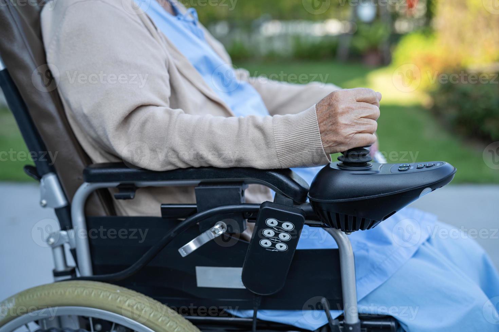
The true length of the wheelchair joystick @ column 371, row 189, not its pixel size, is 8.3 in.
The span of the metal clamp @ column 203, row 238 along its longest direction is 3.2 in.
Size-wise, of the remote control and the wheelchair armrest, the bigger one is the wheelchair armrest.
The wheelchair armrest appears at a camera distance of 39.1 in.
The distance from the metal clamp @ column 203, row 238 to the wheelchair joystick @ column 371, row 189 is 10.2 in.
